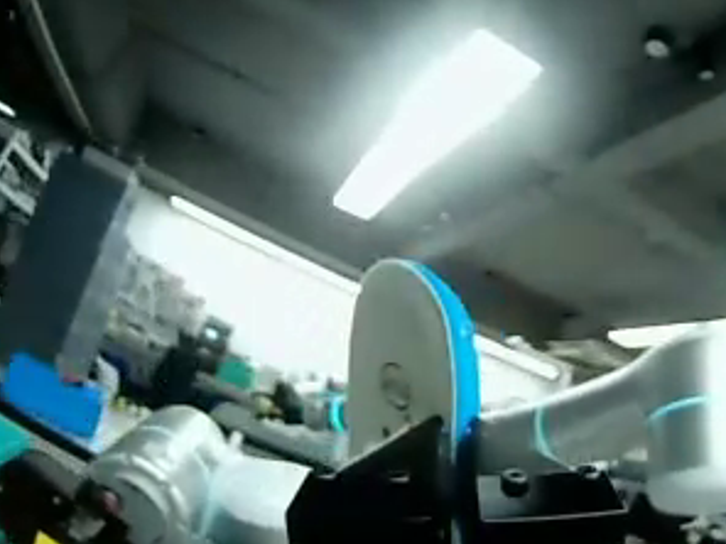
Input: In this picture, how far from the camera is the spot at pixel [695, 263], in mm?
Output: I'd say 3092 mm.
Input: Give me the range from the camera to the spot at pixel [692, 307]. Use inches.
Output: The depth is 144.5 in.
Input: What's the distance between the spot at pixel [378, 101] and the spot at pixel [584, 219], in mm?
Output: Close to 1534 mm.
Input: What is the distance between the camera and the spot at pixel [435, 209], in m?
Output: I'd say 3.905 m.
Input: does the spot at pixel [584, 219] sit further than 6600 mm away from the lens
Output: No.
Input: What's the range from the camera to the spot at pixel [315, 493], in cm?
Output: It's about 8.8 cm away.
